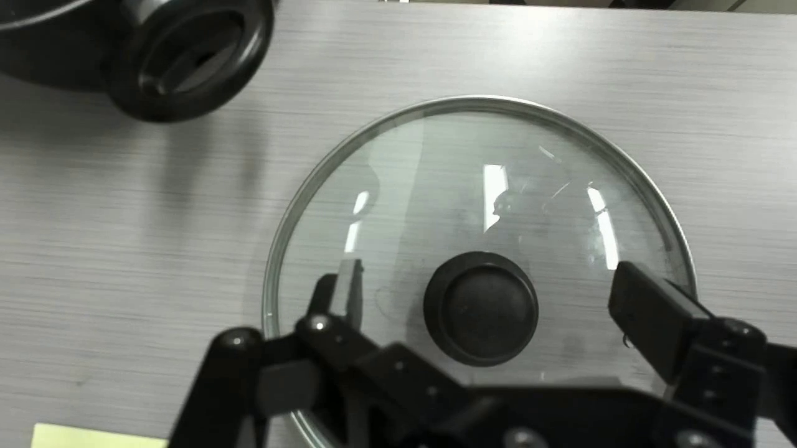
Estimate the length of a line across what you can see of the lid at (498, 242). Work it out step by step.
True size ≈ 24.7 cm
Edge pixels: (297, 194), (696, 290)
Size in the image = √((696 − 297)² + (290 − 194)²) = 410 px
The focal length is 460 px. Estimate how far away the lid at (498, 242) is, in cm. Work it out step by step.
Depth = focal length × true size ÷ size in the image = 460 × 24.7 ÷ 410 = 27.7 cm
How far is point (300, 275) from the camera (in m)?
0.290
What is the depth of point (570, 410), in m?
0.090
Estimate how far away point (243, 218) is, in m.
0.295
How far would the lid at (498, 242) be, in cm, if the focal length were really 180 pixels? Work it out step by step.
Depth = focal length × true size ÷ size in the image = 180 × 24.7 ÷ 410 = 10.8 cm
